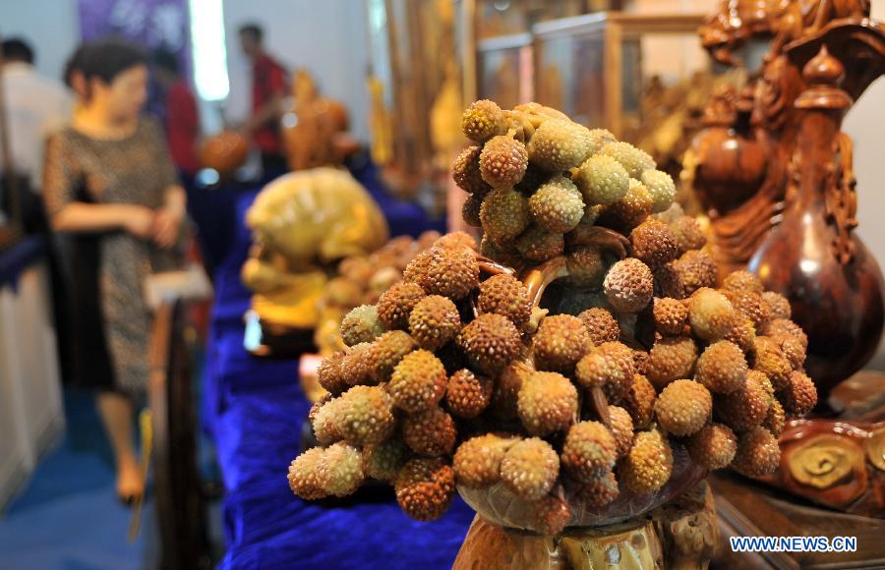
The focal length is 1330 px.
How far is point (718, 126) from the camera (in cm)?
241.0
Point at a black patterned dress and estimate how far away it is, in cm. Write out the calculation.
Position in the image: (108, 253)
Opposite edges: (108, 141), (110, 388)
Span in the image = sqrt((110 - 108)**2 + (388 - 141)**2) = 247 px
Physical span ~ 81.0 cm
Distance from the camera = focal length * physical span / span in the image = 1330 * 81.0 / 247 = 436.2 cm
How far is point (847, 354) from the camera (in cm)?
222.4
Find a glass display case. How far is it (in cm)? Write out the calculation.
Position in the image: (615, 64)
Opposite edges: (536, 78), (701, 50)
Span in the image = sqrt((701 - 536)**2 + (78 - 50)**2) = 167 px
Physical span ~ 36.1 cm
Distance from the camera = focal length * physical span / span in the image = 1330 * 36.1 / 167 = 287.5 cm
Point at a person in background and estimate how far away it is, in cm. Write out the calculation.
Position in the image: (114, 233)
Opposite edges: (106, 40), (126, 500)
Span in the image = sqrt((126 - 106)**2 + (500 - 40)**2) = 460 px
Physical span ~ 150.0 cm
Distance from the camera = focal length * physical span / span in the image = 1330 * 150.0 / 460 = 433.7 cm
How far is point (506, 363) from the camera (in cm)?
177.4
